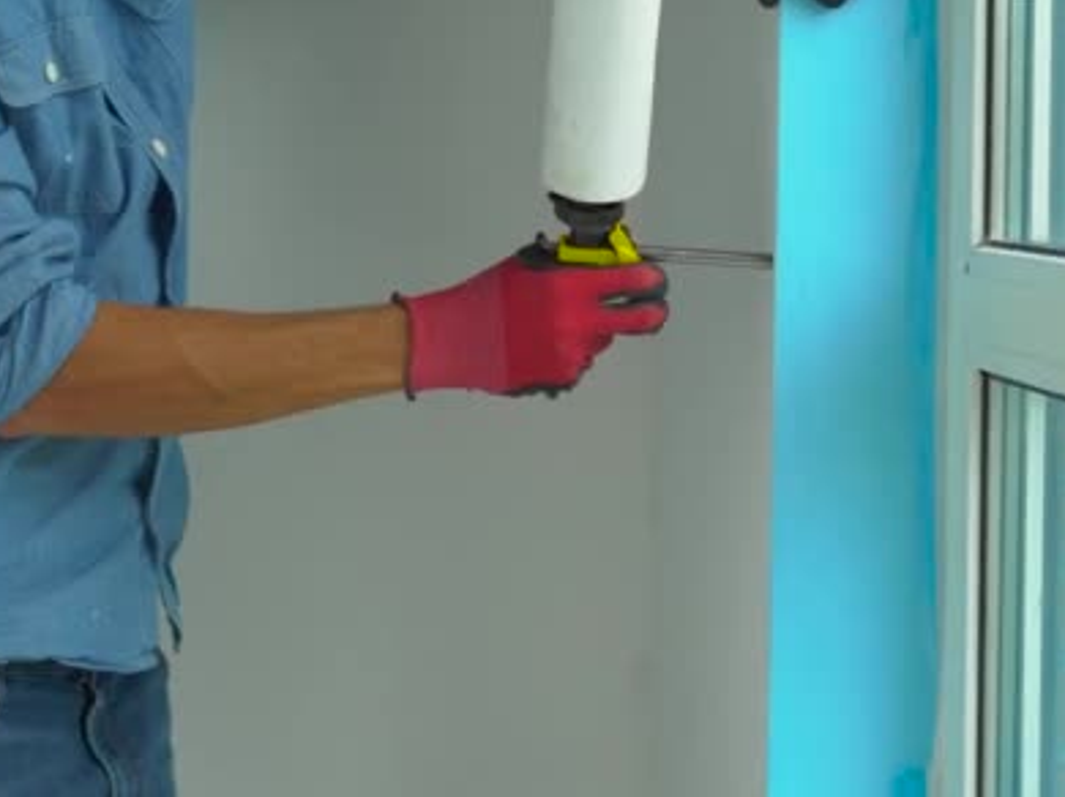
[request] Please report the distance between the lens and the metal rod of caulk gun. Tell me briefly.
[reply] Roughly 132 cm from the viewpoint.
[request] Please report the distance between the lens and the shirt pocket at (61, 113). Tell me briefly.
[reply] Roughly 133 cm from the viewpoint.
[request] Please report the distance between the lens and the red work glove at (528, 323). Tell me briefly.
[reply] Roughly 130 cm from the viewpoint.
